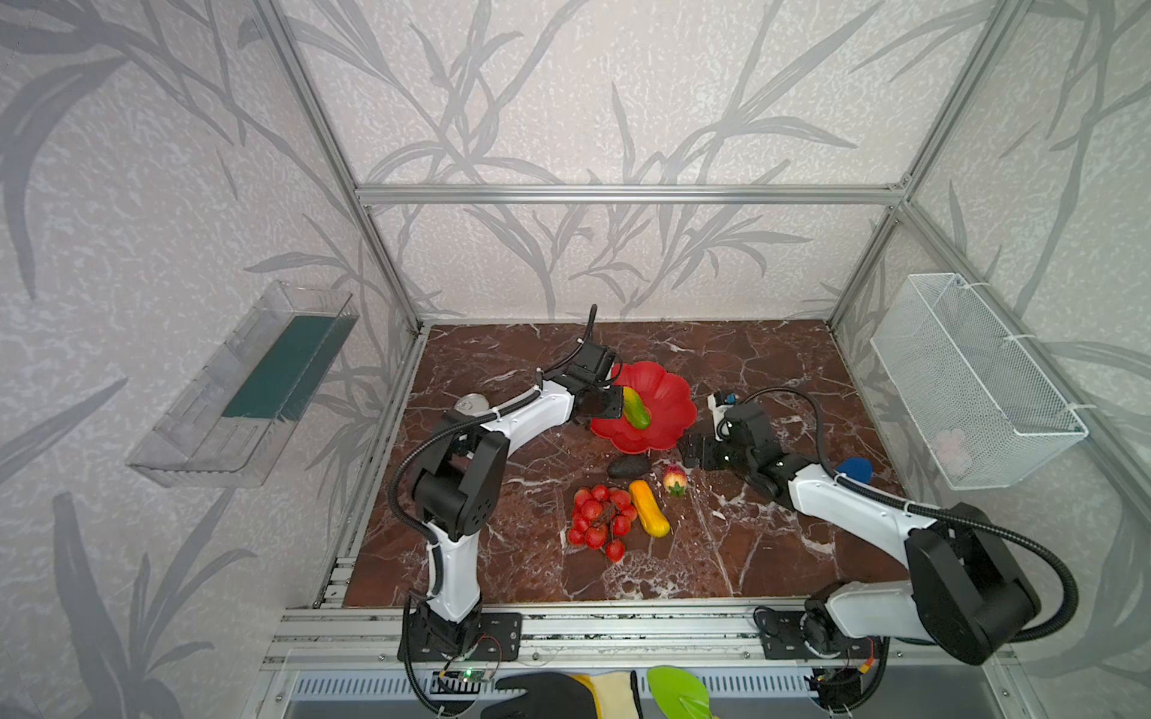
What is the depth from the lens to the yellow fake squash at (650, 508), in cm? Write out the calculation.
Opposite edges: (635, 479), (664, 536)
Actual size ≈ 12.2 cm
Size in the image = √((664 − 635)² + (536 − 479)²) = 64 px
Focal length ≈ 440 px
Distance = focal length × actual size / size in the image = 440 × 12.2 / 64 = 83.9 cm
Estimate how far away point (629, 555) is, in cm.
84.4
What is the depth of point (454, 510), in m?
0.507
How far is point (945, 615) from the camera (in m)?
0.436
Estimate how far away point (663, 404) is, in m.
1.064
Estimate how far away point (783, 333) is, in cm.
122.2
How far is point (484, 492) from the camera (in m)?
0.516
